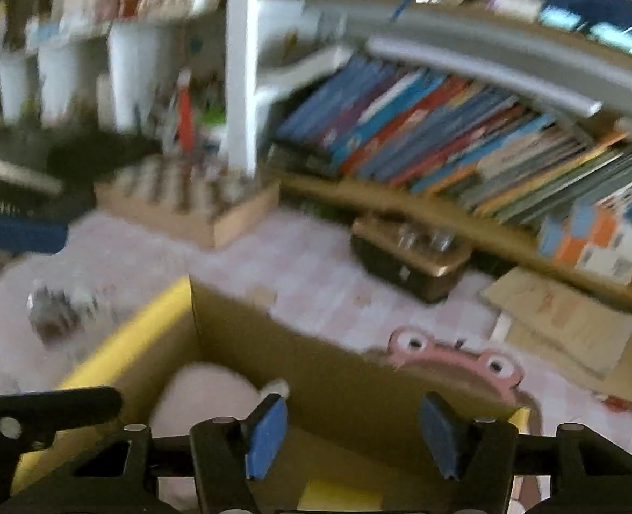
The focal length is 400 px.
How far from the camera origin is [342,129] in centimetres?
60.2

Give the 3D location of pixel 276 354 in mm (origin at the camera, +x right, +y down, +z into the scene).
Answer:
(-27, 64, 262)

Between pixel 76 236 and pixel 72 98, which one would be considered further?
pixel 72 98

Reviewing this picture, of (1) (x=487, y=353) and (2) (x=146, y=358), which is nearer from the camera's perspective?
(2) (x=146, y=358)

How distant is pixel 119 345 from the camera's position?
228 millimetres

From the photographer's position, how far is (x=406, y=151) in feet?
1.86

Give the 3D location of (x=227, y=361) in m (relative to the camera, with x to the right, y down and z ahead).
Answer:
(-0.069, 0.078, 0.296)

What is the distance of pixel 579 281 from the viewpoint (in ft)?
1.49

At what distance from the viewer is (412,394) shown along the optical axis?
219mm

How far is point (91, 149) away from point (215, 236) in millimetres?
458

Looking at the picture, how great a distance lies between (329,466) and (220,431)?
0.730ft

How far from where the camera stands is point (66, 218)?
22.64 inches

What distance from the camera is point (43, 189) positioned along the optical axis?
0.64m

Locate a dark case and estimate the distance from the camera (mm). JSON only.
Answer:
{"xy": [409, 256], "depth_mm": 431}

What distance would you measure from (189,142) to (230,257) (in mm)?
293

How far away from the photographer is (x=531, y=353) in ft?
1.24

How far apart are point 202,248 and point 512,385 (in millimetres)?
405

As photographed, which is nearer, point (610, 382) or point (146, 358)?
point (146, 358)
